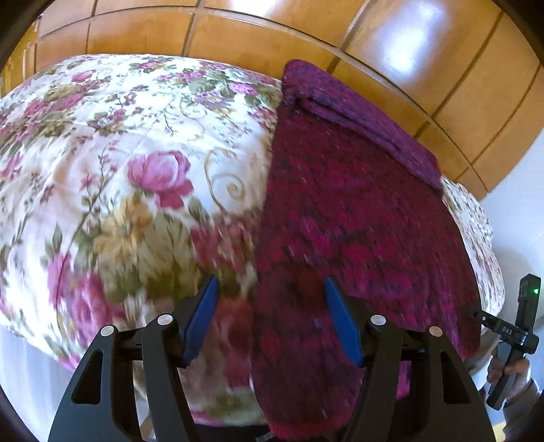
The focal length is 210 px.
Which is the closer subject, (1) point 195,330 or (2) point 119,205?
(1) point 195,330

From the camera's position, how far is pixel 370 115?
0.30 m

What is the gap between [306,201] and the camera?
168 millimetres

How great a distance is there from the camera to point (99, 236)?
10.3 cm

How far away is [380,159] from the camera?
0.966ft

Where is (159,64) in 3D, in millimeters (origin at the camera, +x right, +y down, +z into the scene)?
(-218, -319, 275)

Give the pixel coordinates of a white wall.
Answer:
[516,221]

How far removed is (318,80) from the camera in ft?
1.00

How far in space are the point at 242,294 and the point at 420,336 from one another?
0.10m

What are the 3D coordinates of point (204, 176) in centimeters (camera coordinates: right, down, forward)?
(-5.6, -4.3, 16.8)

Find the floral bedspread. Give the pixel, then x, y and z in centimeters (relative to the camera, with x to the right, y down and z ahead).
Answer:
(119, 170), at (-12.6, -4.7, 13.6)

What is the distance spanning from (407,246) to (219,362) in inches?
7.90

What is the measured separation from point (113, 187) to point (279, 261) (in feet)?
0.45

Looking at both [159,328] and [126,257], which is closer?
[159,328]

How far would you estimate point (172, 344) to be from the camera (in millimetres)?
62

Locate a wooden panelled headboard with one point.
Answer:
(238, 37)

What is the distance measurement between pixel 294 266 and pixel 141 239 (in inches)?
3.90

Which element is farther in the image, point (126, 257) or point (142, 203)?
point (142, 203)

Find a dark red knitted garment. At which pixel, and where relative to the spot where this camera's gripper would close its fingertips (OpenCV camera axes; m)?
(357,210), offset (0.082, -0.050, 0.056)

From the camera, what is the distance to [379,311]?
0.430 ft

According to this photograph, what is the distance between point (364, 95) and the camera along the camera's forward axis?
48.8cm
